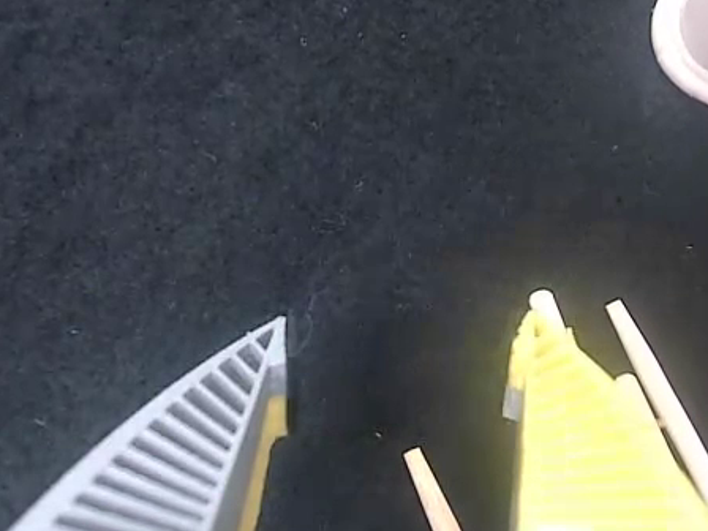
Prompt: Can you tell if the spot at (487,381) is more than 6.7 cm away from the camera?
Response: Yes.

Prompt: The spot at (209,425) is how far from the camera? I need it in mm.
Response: 101 mm.

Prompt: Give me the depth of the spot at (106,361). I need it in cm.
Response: 16 cm.

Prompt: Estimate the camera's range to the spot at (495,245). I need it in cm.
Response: 17 cm.

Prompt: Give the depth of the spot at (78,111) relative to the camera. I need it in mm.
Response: 165 mm.

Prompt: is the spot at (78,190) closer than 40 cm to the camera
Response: Yes.

